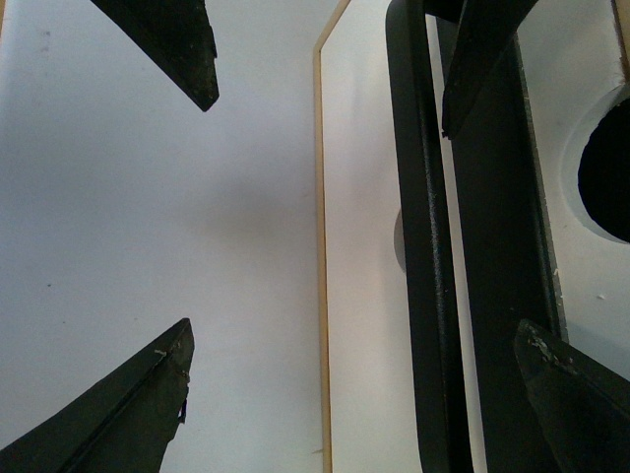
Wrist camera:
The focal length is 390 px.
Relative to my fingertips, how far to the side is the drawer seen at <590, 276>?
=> right: 6.1 centimeters
